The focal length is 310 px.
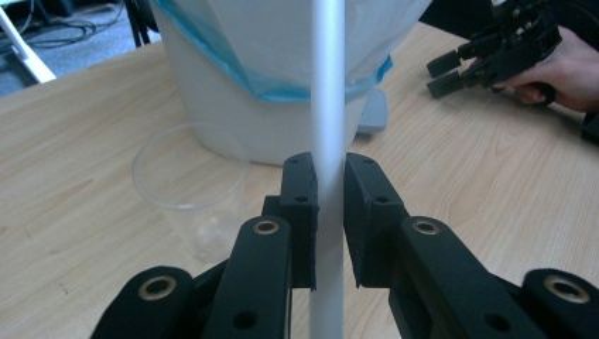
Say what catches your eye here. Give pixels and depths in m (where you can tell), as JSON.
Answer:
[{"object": "clear plastic cup", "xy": [190, 187]}, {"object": "blue-edged liner", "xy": [283, 88], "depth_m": 0.224}, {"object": "white shaft", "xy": [328, 127], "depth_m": 0.100}]

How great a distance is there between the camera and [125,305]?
0.053 m

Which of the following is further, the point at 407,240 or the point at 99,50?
the point at 99,50

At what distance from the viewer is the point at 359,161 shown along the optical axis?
100mm

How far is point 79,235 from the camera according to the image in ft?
0.833

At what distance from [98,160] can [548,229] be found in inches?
17.31

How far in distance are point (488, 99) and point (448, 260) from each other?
43.0cm

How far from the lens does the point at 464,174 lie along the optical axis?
320 mm

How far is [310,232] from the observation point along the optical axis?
8.0cm

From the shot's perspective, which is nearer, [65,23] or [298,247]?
[298,247]

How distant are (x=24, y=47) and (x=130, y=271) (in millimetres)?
1691

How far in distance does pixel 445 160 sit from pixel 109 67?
0.444 m

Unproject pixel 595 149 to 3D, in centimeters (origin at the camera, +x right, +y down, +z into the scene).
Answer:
(34.5, -2.5, 35.5)

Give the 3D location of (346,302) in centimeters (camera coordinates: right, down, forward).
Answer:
(3.6, 10.0, 23.0)

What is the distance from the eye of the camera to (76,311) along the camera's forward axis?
0.217 meters

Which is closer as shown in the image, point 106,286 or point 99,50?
point 106,286

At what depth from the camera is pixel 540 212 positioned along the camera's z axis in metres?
0.294

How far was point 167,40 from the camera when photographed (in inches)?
9.23
